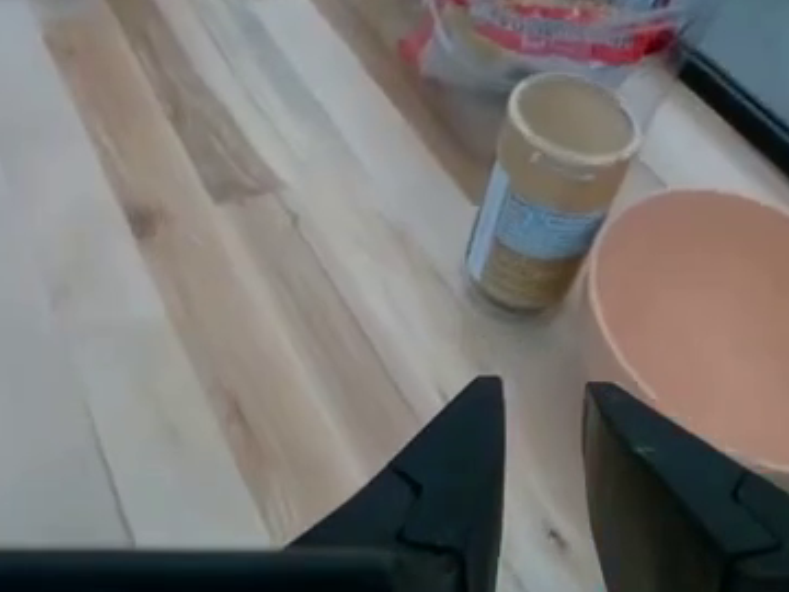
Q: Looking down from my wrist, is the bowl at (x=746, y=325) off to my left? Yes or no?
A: No.
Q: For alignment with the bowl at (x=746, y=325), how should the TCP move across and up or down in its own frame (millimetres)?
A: right by 126; down by 91
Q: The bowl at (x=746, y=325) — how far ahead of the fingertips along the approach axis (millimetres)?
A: 240
